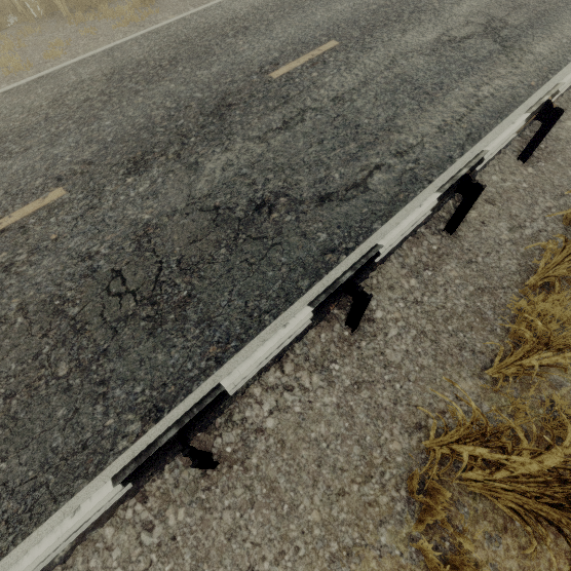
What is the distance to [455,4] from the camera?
7.27 m

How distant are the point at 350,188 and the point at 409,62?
138 inches

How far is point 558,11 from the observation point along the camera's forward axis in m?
7.15

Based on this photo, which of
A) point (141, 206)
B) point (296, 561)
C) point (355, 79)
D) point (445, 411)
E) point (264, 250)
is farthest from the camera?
point (355, 79)

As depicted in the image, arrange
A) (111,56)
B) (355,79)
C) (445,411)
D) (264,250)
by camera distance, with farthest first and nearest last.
1. (111,56)
2. (355,79)
3. (264,250)
4. (445,411)

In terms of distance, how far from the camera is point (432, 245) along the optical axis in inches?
174

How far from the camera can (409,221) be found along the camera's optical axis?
3.44 meters

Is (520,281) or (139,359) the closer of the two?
(139,359)

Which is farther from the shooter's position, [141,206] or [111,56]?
[111,56]

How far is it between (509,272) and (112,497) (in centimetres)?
482

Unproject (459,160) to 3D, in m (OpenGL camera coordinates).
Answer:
(2.63, 1.90, -5.02)

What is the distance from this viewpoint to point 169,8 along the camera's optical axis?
8042mm

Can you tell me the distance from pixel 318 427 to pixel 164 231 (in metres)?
3.03

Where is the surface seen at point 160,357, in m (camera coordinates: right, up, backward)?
(-1.35, -0.78, -3.53)

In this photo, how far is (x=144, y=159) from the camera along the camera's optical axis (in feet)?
16.1

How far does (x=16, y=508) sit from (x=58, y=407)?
850mm

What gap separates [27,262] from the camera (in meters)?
4.04

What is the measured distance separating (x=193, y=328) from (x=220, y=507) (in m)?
1.74

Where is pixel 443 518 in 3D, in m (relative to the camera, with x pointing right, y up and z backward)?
(1.23, -1.81, -2.65)

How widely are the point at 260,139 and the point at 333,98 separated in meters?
1.62

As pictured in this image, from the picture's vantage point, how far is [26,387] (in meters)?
3.35

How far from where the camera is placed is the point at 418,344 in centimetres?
380

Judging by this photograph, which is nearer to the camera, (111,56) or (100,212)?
(100,212)
